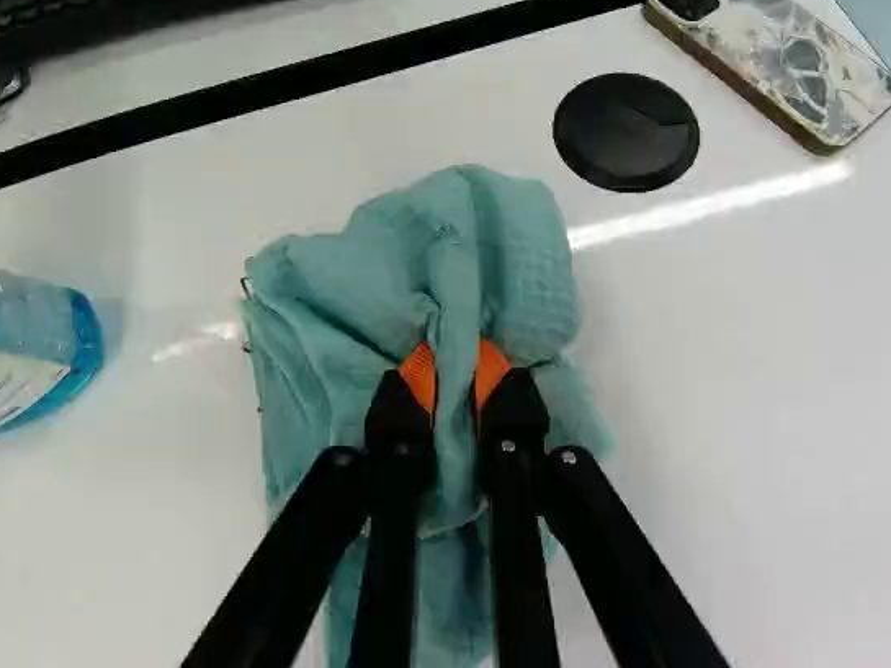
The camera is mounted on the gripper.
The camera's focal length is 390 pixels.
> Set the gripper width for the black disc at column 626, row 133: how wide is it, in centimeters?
Just about 9.1 cm.
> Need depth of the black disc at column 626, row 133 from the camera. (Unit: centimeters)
Around 24.7 cm.
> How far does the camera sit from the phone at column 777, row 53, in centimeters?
The depth is 24.9 cm.
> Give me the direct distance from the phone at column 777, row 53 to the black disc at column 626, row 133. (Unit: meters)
approx 0.115 m
